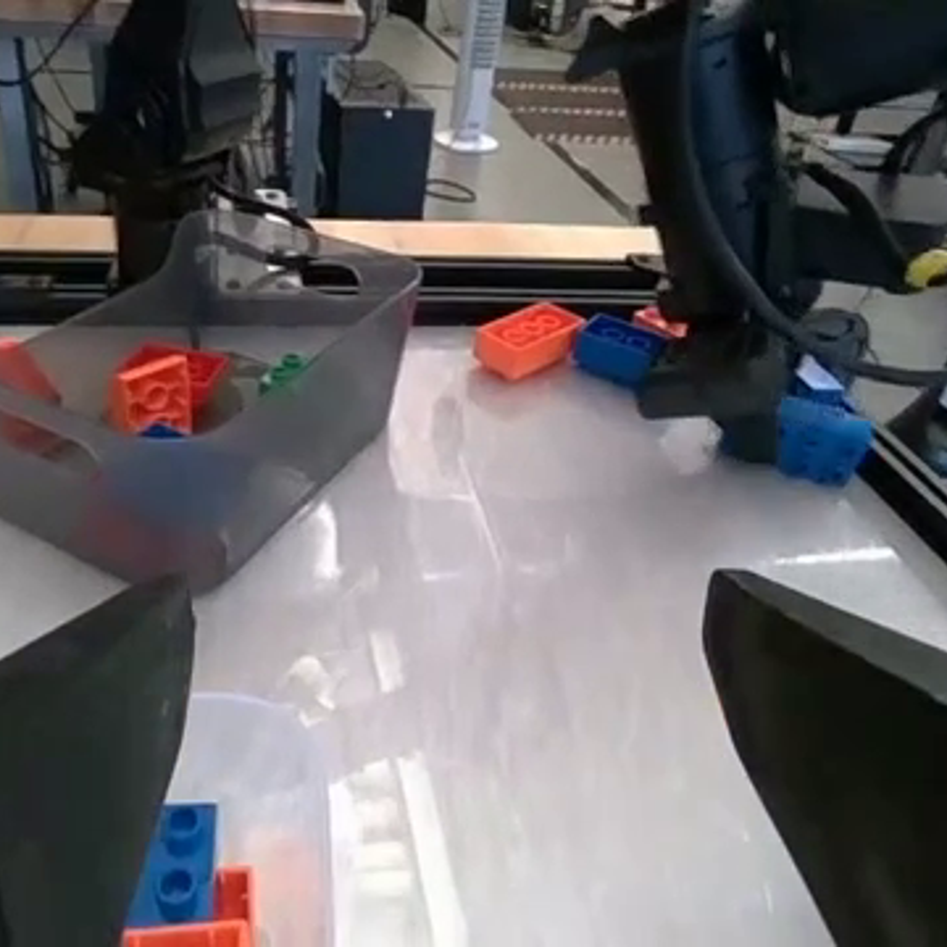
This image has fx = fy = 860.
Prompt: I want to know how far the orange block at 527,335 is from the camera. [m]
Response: 0.500

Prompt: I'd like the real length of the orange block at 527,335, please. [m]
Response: 0.071

